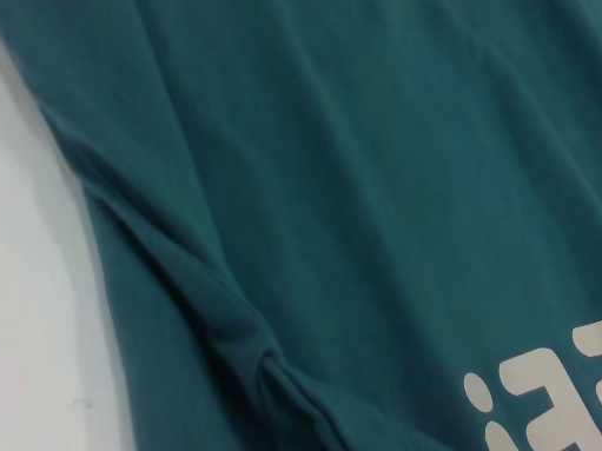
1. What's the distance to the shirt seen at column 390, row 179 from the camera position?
0.264 metres
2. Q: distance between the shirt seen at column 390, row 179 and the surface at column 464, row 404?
0.085 metres
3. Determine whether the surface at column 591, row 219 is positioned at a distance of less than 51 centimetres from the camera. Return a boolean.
true
